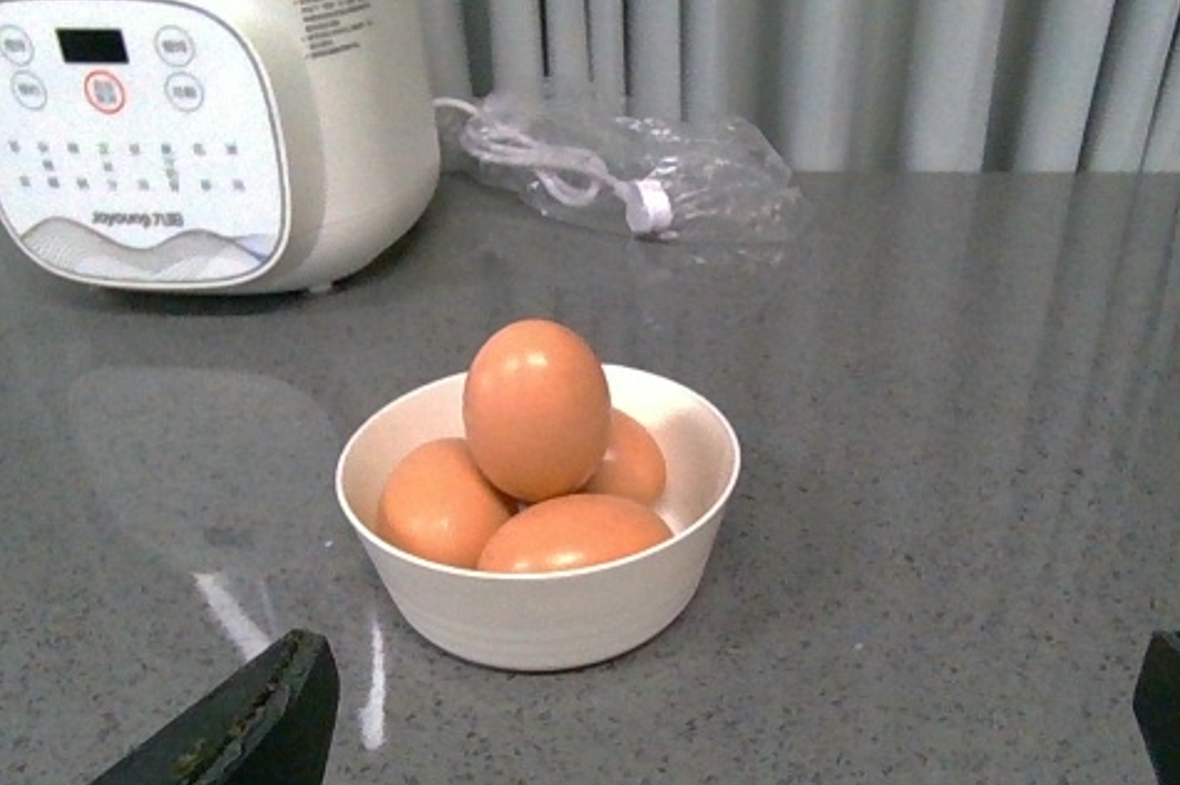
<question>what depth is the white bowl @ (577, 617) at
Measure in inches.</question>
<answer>The white bowl @ (577, 617) is at a depth of 10.1 in.</answer>
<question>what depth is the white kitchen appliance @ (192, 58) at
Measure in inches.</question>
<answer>The white kitchen appliance @ (192, 58) is at a depth of 16.5 in.</answer>
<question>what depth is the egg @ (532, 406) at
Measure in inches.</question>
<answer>The egg @ (532, 406) is at a depth of 10.6 in.</answer>
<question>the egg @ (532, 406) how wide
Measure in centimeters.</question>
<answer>The true width of the egg @ (532, 406) is 4.1 cm.</answer>
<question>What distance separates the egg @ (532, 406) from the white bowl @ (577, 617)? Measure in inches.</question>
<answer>The straight-line distance between the egg @ (532, 406) and the white bowl @ (577, 617) is 2.3 in.</answer>
